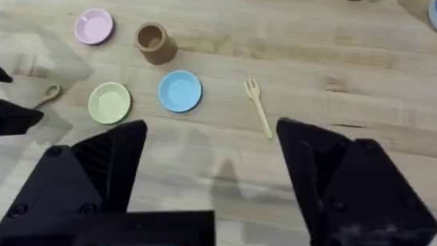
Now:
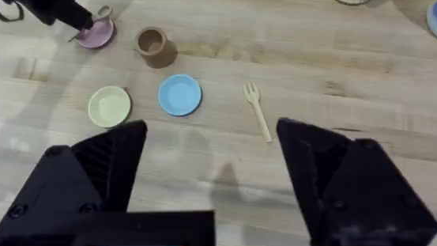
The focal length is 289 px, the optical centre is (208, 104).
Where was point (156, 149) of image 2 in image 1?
[157, 145]
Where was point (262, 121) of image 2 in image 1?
[263, 117]
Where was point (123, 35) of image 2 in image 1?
[123, 32]
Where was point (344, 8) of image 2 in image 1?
[346, 3]
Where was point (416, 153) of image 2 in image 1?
[417, 150]
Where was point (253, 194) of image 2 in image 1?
[253, 190]
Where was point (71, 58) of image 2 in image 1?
[70, 55]
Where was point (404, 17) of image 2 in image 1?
[406, 13]
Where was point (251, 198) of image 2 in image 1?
[251, 195]
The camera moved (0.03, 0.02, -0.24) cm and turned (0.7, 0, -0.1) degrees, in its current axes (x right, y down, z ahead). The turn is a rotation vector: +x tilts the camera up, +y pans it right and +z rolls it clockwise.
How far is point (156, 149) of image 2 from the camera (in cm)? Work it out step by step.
Same point in image 1: (157, 145)
Lens distortion: small
Corrected for the turn = (157, 145) rotated by (-0.7, 0, 0.1) degrees = (157, 149)
Shift in x = 157 - 156 = 1 px, too small to triangulate
Depth ≈ 51.1 cm
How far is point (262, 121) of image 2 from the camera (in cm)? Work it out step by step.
Same point in image 1: (263, 117)
Lens distortion: small
Corrected for the turn = (263, 117) rotated by (-0.7, 0, 0.1) degrees = (263, 121)
Shift in x = 263 - 262 = 1 px, too small to triangulate
Depth ≈ 50.1 cm
